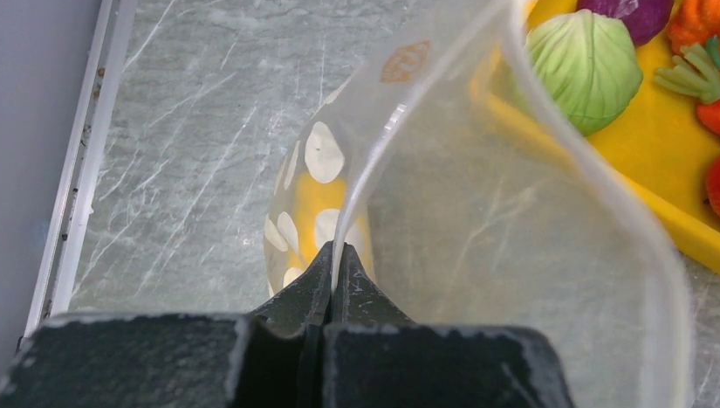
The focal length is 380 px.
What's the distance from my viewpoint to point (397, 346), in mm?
32 mm.

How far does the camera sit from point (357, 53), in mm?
360 mm.

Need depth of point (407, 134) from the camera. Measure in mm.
350 mm.

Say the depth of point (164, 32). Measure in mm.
358 mm.

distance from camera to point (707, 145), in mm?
355 mm.

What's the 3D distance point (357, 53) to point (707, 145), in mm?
342 mm.

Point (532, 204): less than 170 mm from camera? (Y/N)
N.

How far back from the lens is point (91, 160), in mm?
344 mm.

